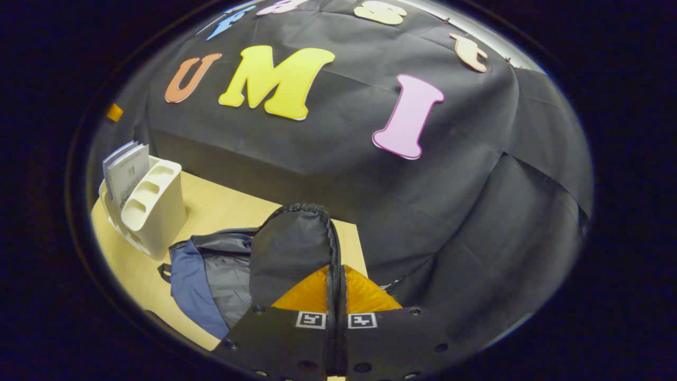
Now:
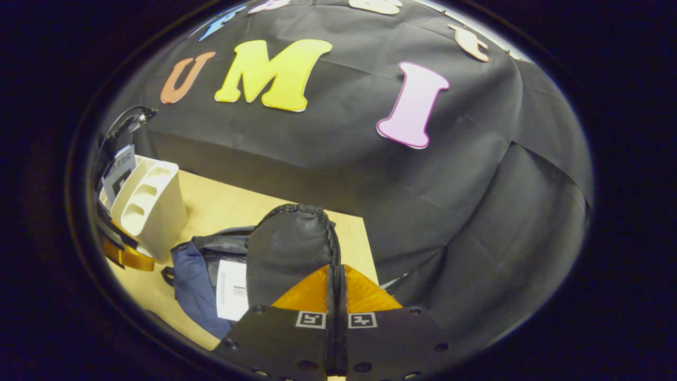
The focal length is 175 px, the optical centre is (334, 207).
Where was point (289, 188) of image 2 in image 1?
[286, 193]
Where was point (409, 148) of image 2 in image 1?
[402, 159]
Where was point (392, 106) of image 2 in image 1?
[388, 117]
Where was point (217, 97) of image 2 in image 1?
[221, 101]
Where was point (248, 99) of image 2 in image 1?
[252, 105]
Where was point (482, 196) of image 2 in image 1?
[473, 204]
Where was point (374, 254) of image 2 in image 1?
[367, 260]
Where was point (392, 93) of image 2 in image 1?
[388, 105]
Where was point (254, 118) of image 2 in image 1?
[256, 123]
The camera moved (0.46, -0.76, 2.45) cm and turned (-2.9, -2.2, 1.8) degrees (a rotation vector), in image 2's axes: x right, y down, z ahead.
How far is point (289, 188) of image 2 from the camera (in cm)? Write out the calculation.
Match in image 1: (286, 193)
Lens distortion: small
Without the rotation = (286, 193) rotated by (2.9, 2.2, -1.8) degrees = (292, 186)
Shift in x = 292 - 289 = 3 px, too small to triangulate
Depth ~ 62.0 cm
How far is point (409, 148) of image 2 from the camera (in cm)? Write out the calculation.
Match in image 1: (402, 159)
Lens distortion: too large to triangulate
Depth ~ 48.0 cm
